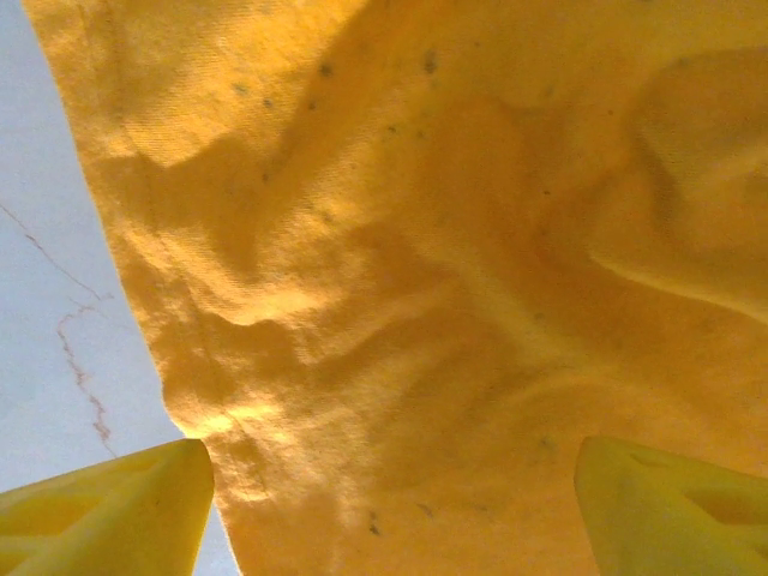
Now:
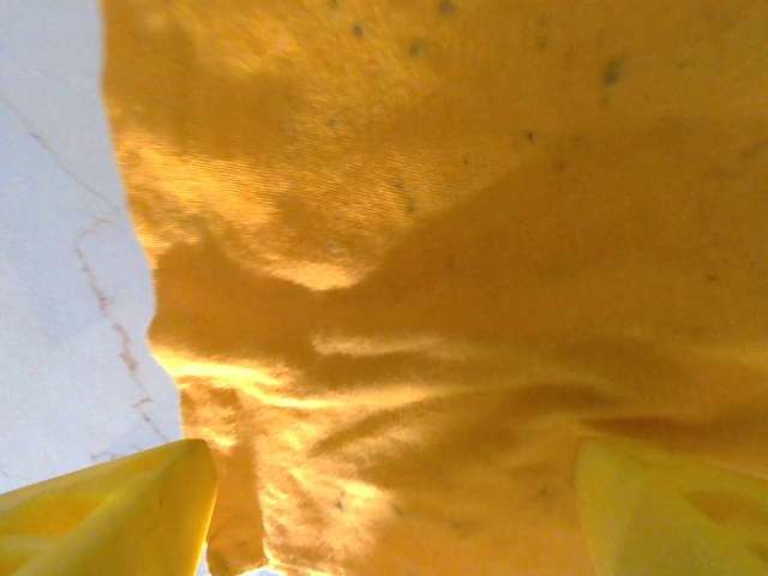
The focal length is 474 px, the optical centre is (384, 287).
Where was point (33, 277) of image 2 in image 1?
[12, 357]
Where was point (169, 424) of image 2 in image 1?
hidden
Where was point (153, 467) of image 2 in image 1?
on the gripper
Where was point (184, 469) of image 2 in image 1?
on the gripper
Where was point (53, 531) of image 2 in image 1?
on the gripper
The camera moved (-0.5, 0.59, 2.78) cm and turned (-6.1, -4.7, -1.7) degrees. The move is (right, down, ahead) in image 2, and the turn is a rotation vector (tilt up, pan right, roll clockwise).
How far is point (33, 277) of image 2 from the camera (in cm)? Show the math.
Same point in image 1: (12, 357)
Lens distortion: small
Without the rotation = (12, 357) rotated by (6.1, 4.7, 1.7) degrees = (73, 294)
Parallax in x = 73 - 33 = 40 px
Pixels from centre = 73 - 384 = -311 px
Depth = (focal length * move right - pixels from centre * move ahead) / parallax = (474 * (-0.5) - (-311) * 2.78) / 40 = (-237 - (-864.58)) / 40 = 627.58 / 40 = 15.7 cm
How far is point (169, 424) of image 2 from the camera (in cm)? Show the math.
Same point in image 1: hidden, so can't triangulate
Estimated depth ~ 16.3 cm
